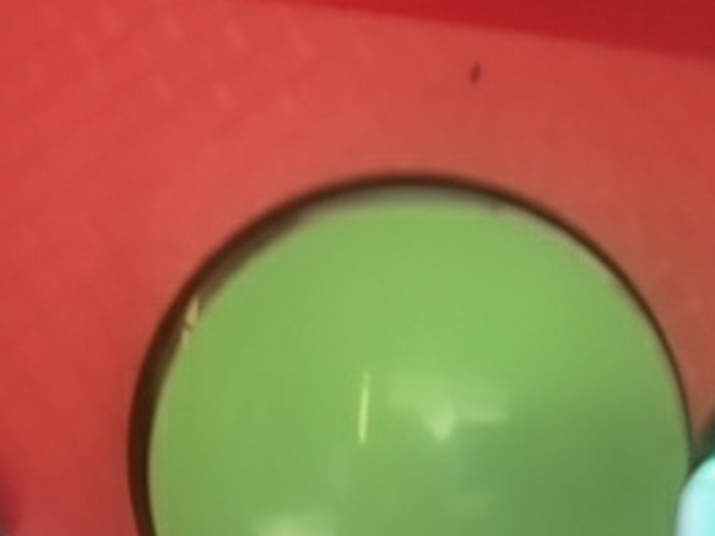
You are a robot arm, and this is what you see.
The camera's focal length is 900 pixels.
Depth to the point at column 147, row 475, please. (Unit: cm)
12.0 cm.
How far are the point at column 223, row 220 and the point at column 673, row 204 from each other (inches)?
3.0 in.
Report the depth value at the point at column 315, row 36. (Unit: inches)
6.2 in.
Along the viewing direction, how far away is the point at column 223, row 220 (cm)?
15.3 cm.
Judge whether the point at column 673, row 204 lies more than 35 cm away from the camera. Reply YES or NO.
NO.
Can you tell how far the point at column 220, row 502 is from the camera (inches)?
4.6 in.
